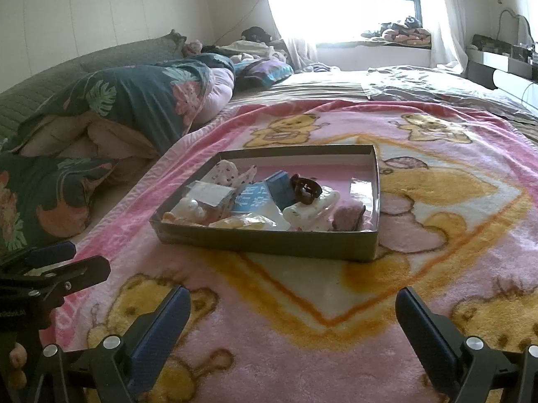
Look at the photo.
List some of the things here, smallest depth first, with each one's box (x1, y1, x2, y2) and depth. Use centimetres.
1. shallow cardboard box: [150, 145, 380, 261], 24.8 cm
2. pink cloth: [332, 199, 366, 232], 27.9 cm
3. brown hair claw clip: [290, 174, 322, 205], 28.9 cm
4. clear plastic package: [208, 213, 277, 230], 29.8 cm
5. clothes pile: [182, 26, 294, 90], 137.6 cm
6. clothes pile: [361, 17, 431, 48], 199.0 cm

